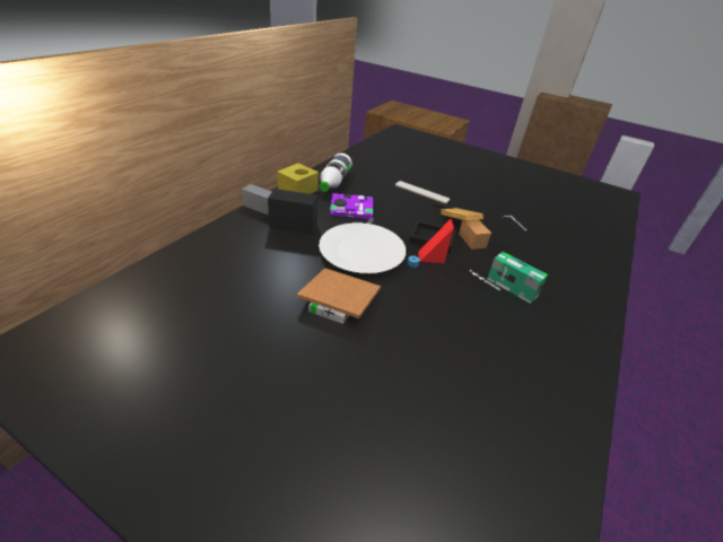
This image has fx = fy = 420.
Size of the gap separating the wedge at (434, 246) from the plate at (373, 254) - 43 mm
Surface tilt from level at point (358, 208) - 1°
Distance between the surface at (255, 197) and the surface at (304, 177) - 168 mm
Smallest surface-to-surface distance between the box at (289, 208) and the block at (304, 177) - 121 mm
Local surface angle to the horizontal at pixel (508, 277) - 90°
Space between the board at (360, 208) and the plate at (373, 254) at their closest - 60 mm
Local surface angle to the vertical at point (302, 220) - 0°
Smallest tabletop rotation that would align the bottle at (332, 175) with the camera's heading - 11°
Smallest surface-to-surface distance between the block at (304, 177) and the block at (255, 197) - 87 mm
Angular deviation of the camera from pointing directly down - 52°
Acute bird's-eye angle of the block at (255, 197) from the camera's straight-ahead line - 66°
